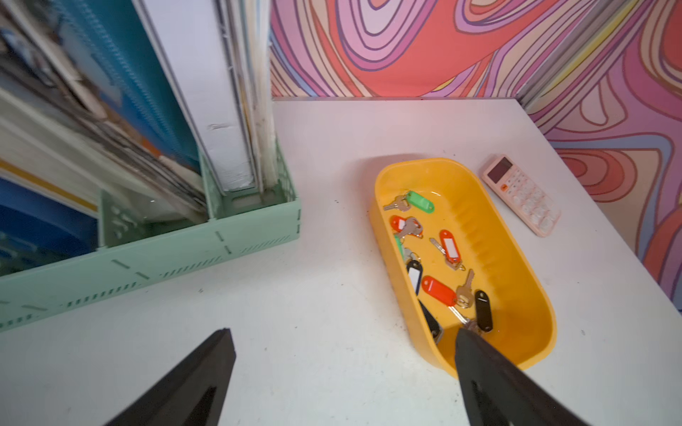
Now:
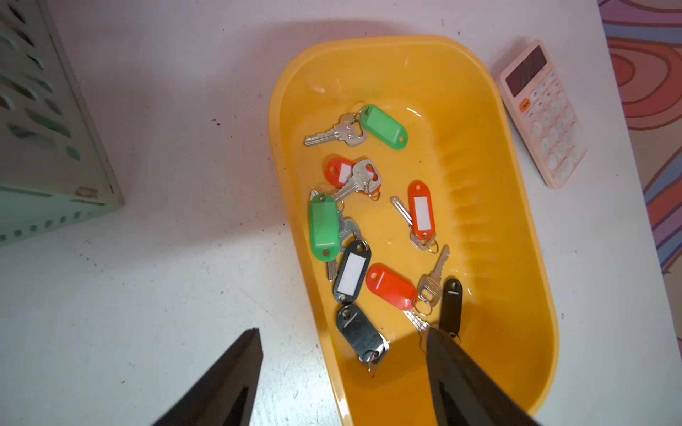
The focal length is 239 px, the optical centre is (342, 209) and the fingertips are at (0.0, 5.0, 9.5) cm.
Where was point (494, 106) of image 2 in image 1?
[478, 187]
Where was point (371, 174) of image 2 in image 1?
[416, 225]
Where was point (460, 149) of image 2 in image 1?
[465, 211]
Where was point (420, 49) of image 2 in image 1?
[433, 164]
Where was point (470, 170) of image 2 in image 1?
[473, 221]
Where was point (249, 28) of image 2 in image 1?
[349, 162]
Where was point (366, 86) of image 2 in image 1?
[408, 182]
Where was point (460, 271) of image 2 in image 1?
[485, 286]
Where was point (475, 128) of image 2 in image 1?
[471, 197]
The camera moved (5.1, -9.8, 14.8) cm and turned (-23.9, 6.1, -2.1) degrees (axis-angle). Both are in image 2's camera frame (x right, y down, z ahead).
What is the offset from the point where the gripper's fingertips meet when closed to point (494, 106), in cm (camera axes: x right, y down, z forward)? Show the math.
Same point in image 1: (478, 187)
Lens distortion: small
With the camera's turn undone = (478, 187) rotated by (23.9, -6.1, 2.1) degrees = (463, 86)
Parallax in x = 463 - 494 = -31 px
Pixels from centre = 463 - 342 = 121 px
Depth = (focal length · move right - pixels from centre · move ahead) / parallax = (239 · 5.1 - 121 · 14.8) / (-31) = (1218.9 - 1790.8) / (-31) = -571.9 / (-31) = 18.4 cm
Right of the camera ≈ 11.7 cm
Down from the camera ≈ -7.4 cm
Offset = (right, down, depth) - fingertips = (11.7, -7.4, 18.4) - (0.0, 5.0, 9.5) = (11.7, -12.4, 8.9) cm
If I closed now, would that point be between the fingertips? no
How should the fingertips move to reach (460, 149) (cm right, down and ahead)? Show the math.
Same point in image 1: (465, 211)
Lens distortion: small, but non-square pixels can throw off triangulation
Depth ≈ 21.2 cm
Right of the camera ≈ 10.5 cm
Down from the camera ≈ -5.0 cm
Offset = (right, down, depth) - fingertips = (10.5, -5.0, 21.2) - (0.0, 5.0, 9.5) = (10.5, -10.0, 11.7) cm
If I closed now, would that point be between the fingertips? no
